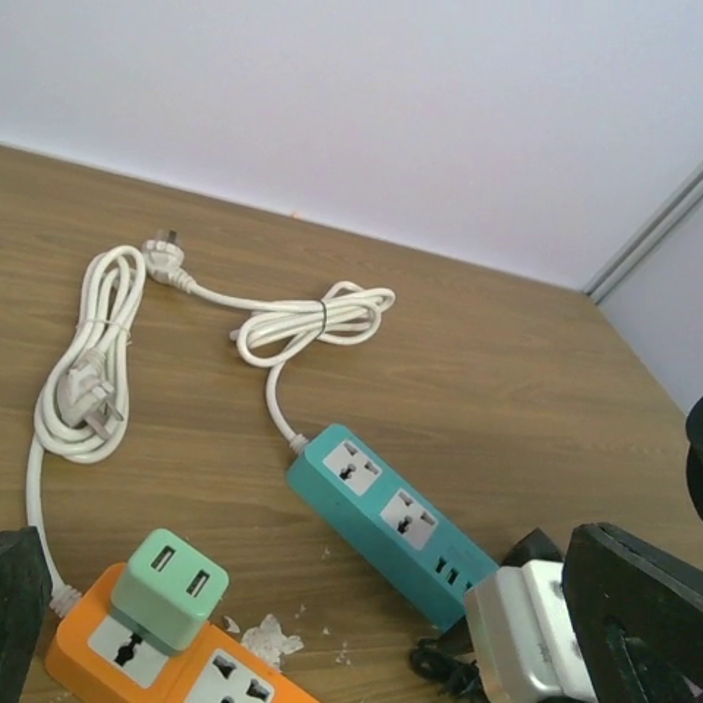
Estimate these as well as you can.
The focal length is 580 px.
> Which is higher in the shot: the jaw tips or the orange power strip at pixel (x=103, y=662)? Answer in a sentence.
The jaw tips are higher in the shot.
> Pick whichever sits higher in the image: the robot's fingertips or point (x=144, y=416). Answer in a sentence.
In the image, point (x=144, y=416) appears higher than the robot's fingertips.
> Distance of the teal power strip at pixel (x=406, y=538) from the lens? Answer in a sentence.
The camera is 36.0 centimetres from the teal power strip at pixel (x=406, y=538).
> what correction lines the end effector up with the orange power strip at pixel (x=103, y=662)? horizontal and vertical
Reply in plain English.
8.5 centimetres to the left and 15.0 centimetres down to line up with the orange power strip at pixel (x=103, y=662).
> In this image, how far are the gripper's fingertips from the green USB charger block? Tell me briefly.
About 15.9 centimetres from the green USB charger block.
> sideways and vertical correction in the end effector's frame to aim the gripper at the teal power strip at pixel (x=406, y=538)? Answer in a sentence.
The alignment correction needed for the teal power strip at pixel (x=406, y=538) in the end effector's frame is 6.5 centimetres to the right and 18.6 centimetres down.
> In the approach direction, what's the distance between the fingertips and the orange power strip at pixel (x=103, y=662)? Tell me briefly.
Still 9.2 centimetres.
